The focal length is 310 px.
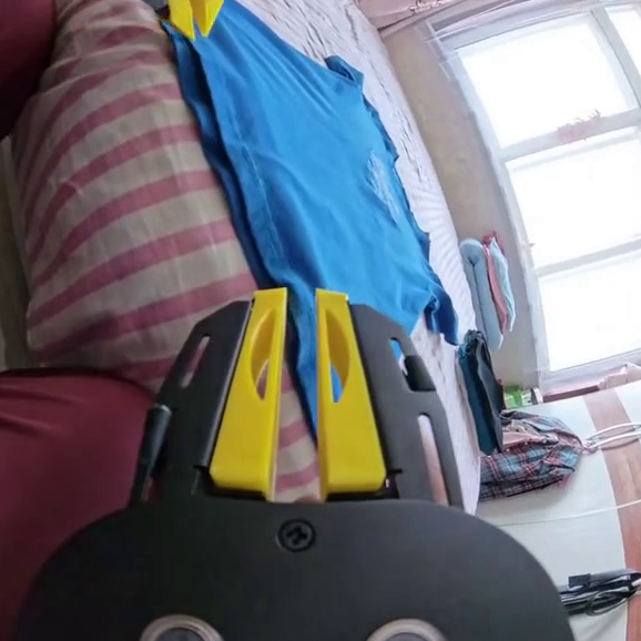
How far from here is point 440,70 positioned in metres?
2.068

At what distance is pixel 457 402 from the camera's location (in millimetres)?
924

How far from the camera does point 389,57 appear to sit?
216.5 cm

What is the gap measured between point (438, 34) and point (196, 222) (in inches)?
126.08

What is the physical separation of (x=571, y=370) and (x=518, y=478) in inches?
63.72

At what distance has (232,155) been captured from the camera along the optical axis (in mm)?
243

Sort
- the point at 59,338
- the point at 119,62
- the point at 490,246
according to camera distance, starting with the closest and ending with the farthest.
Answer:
the point at 119,62, the point at 59,338, the point at 490,246

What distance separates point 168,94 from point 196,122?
0.038m

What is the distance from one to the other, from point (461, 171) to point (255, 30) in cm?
254.5

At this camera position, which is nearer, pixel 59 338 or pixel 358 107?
pixel 59 338

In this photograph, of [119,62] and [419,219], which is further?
[419,219]

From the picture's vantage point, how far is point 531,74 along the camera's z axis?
76.80 inches

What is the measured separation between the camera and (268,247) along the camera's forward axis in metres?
0.268

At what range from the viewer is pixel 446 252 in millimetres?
1414

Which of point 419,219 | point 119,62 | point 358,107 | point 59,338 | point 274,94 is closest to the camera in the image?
point 119,62

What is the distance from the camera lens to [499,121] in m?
2.248

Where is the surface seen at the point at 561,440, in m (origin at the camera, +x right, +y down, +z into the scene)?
(1.621, 0.828, 1.666)

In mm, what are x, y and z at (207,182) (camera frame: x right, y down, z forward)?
(-95, -116, 237)

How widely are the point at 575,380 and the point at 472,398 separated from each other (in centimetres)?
250.5

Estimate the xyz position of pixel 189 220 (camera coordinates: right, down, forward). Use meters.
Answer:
(-0.106, -0.080, 0.229)

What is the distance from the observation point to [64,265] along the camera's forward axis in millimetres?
244

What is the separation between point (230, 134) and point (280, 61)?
0.888 feet

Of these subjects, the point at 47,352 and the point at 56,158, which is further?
the point at 47,352
